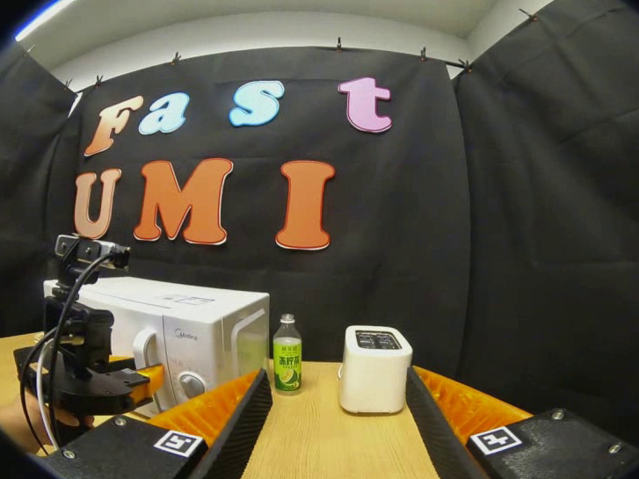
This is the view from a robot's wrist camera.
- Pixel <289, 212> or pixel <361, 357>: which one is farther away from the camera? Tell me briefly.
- Pixel <289, 212>, I'd say.
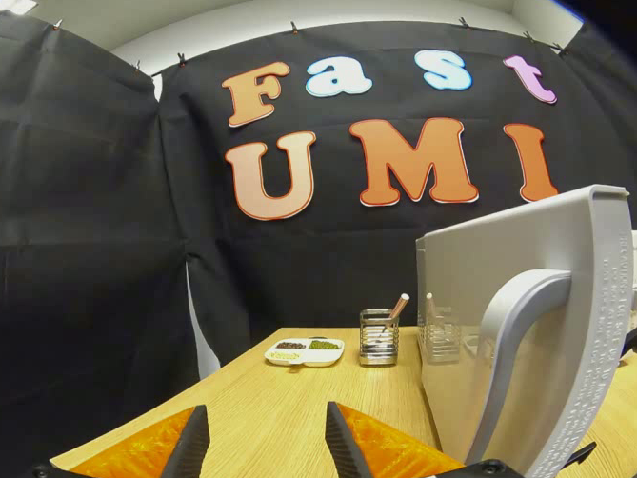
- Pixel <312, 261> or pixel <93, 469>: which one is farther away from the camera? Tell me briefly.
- Pixel <312, 261>, I'd say.
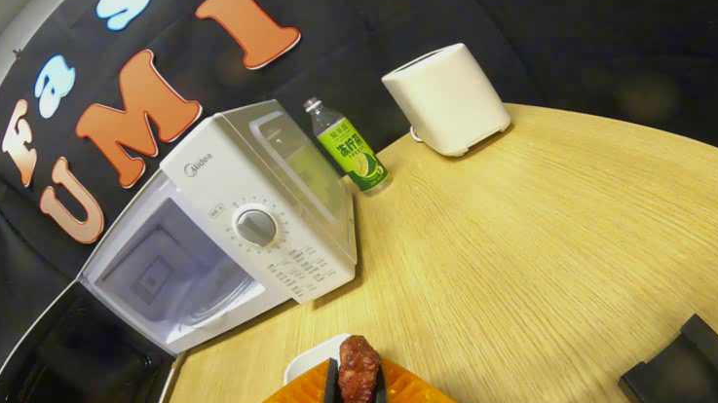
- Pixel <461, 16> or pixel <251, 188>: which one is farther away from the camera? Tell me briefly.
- Pixel <461, 16>, I'd say.
